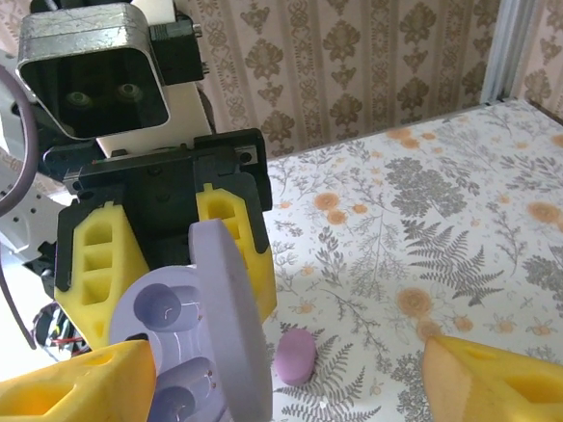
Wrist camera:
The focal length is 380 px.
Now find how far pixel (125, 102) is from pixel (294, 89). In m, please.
approximately 0.616 metres

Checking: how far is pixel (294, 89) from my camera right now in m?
approximately 0.713 metres

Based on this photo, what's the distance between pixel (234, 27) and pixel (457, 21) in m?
approximately 0.408 metres

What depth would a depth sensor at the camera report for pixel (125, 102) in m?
approximately 0.133 metres

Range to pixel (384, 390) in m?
approximately 0.386 metres

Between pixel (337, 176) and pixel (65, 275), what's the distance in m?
approximately 0.541 metres

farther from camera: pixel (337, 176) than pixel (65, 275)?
yes

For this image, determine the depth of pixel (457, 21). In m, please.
approximately 0.685 metres

